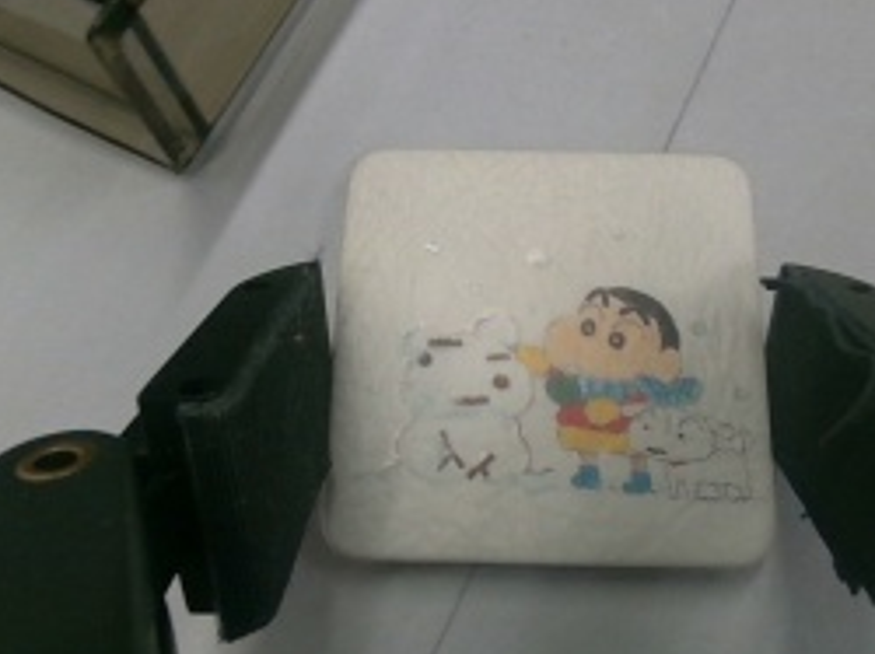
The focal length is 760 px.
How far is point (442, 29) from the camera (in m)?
0.12
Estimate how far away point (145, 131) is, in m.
0.11
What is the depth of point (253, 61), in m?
0.12
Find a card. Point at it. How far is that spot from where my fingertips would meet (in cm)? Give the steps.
Where the fingertips would meet: at (530, 359), depth ≈ 10.8 cm
Card: at (551, 417), depth ≈ 8.9 cm
Forward = object depth - fingertip depth = 8.9 - 10.8 = -1.9 cm
Right of the fingertips ≈ 0.2 cm
Down from the fingertips ≈ 0.8 cm
Total distance = sqrt(forward^2 + right^2 + down^2) = sqrt((-1.9)^2 + 0.2^2 + 0.8^2) = 2.1 cm
